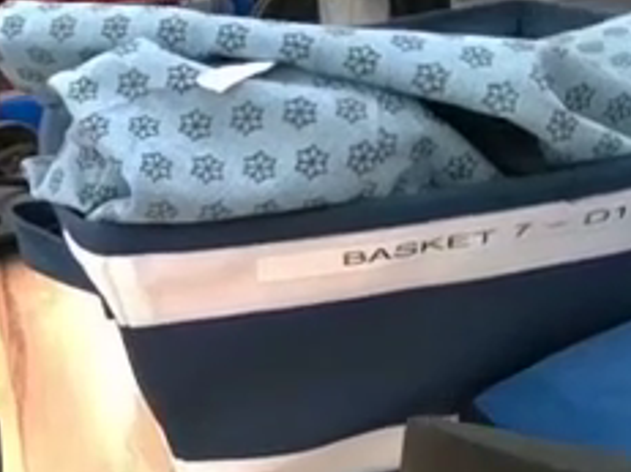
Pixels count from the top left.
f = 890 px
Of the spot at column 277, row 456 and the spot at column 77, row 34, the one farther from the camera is the spot at column 277, row 456.
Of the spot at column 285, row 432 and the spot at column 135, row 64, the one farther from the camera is the spot at column 285, row 432.
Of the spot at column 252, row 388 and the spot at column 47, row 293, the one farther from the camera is the spot at column 47, row 293.
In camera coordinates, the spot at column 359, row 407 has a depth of 30.1 centimeters.
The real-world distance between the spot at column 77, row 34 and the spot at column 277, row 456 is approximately 15.9 centimeters.
